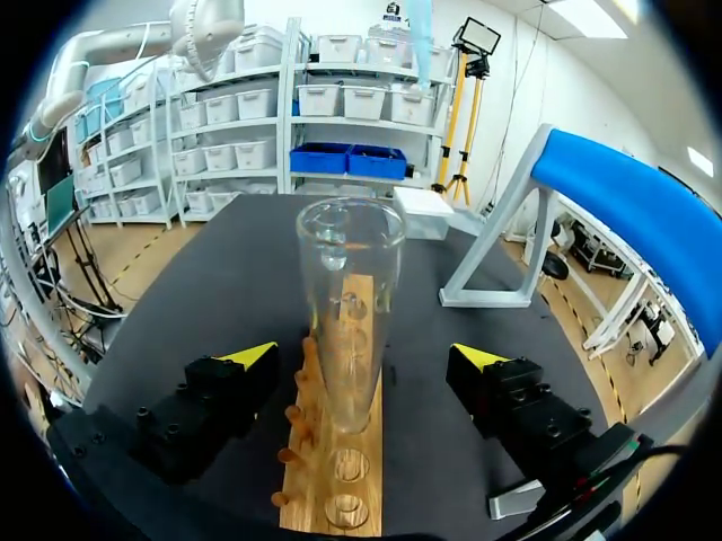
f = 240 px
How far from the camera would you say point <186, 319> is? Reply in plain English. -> The camera is separated from point <186, 319> by 247 mm.
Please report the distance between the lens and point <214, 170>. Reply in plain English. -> The depth of point <214, 170> is 1620 mm.
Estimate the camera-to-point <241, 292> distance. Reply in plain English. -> In this image, the depth of point <241, 292> is roughly 304 mm.
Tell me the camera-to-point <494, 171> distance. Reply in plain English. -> Point <494, 171> lies at roughly 2116 mm from the camera.
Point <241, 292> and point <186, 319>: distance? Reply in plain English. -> The 3D distance between point <241, 292> and point <186, 319> comes to 93 mm.
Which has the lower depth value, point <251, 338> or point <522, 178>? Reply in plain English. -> Of point <251, 338> and point <522, 178>, nearest the camera position is point <522, 178>.
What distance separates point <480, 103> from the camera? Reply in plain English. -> The camera is separated from point <480, 103> by 1698 mm.
